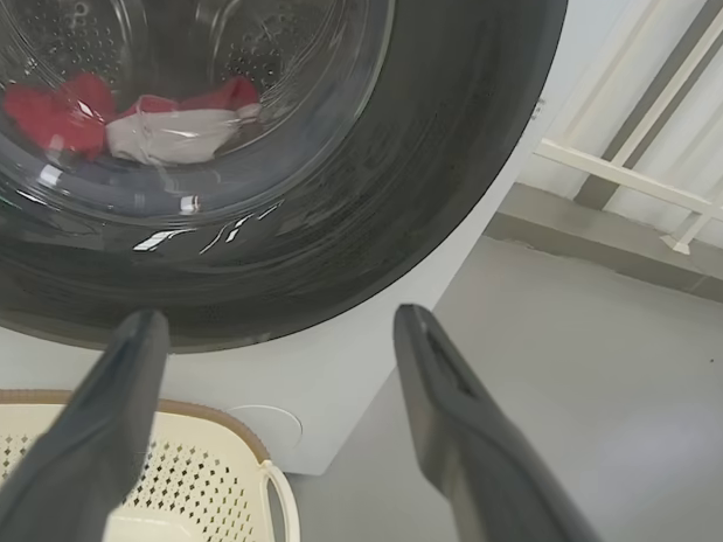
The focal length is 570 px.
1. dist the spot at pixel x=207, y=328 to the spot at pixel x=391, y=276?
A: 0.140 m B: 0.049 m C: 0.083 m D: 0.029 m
A
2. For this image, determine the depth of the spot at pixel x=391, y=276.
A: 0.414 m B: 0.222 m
A
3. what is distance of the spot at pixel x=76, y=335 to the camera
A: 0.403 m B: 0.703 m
A
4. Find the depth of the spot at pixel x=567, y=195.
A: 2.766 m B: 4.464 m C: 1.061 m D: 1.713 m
D
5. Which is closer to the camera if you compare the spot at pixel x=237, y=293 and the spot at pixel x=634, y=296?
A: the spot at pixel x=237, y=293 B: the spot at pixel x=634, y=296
A
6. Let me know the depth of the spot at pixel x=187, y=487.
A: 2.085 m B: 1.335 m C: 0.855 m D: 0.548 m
D
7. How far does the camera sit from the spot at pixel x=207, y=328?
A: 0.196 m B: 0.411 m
B
